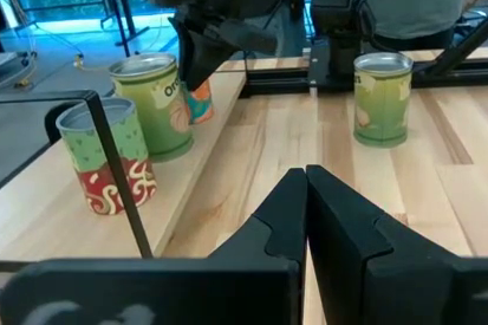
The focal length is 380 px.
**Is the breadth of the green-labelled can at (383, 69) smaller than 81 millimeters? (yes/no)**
Yes

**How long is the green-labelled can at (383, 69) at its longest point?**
The overall length of the green-labelled can at (383, 69) works out to 114 millimeters.

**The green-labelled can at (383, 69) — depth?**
The camera is separated from the green-labelled can at (383, 69) by 442 millimeters.

